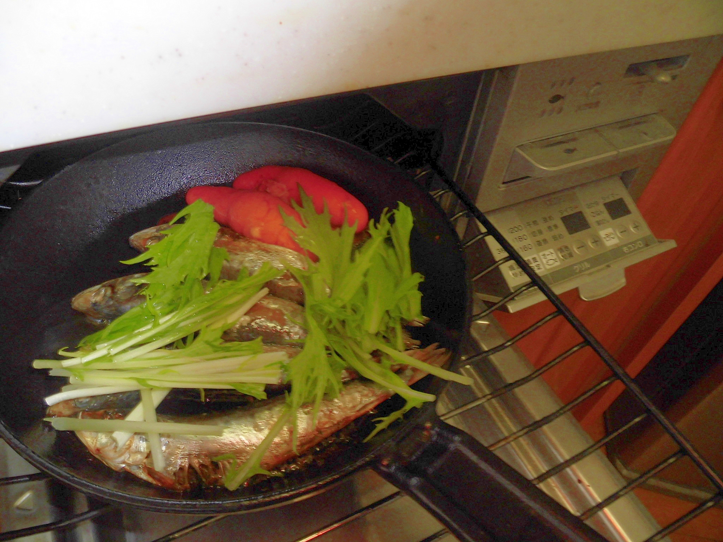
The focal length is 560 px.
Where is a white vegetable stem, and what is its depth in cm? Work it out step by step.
Location: (133, 426)
Edge pixels: (44, 419), (225, 427)
Apparent size = √((225 − 44)² + (427 − 419)²) = 181 px
Physical size ≈ 7.5 cm
Depth = focal length × physical size / apparent size = 560 × 7.5 / 181 = 23.2 cm
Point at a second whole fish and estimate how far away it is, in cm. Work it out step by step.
Location: (245, 434)
Edge pixels: (109, 466), (444, 362)
Apparent size = √((444 − 109)² + (466 − 362)²) = 351 px
Physical size ≈ 14.8 cm
Depth = focal length × physical size / apparent size = 560 × 14.8 / 351 = 23.6 cm
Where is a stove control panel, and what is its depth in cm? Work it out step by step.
Location: (569, 239)
Edge pixels: (486, 258), (643, 220)
Apparent size = √((643 − 486)² + (258 − 220)²) = 162 px
Physical size ≈ 11.3 cm
Depth = focal length × physical size / apparent size = 560 × 11.3 / 162 = 39.1 cm
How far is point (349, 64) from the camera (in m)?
0.222
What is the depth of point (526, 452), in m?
0.288
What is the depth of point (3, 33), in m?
0.178
